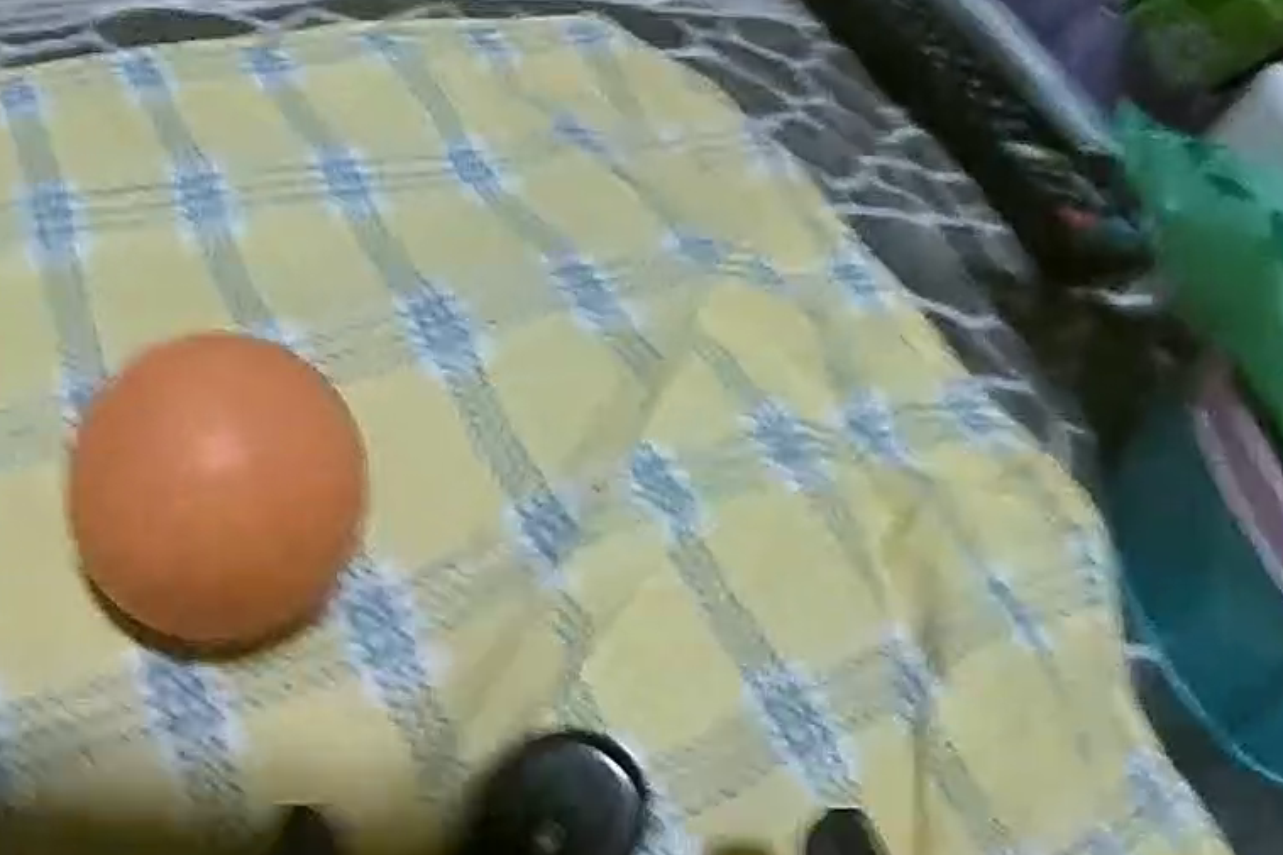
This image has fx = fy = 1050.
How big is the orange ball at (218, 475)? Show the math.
Actual size ≈ 3.9 cm
Endpoints: (199, 657), (233, 332)
Size in the image = √((233 − 199)² + (657 − 332)²) = 327 px
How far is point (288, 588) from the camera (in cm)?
11.9
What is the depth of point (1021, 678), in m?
0.171
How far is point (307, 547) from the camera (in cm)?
11.9
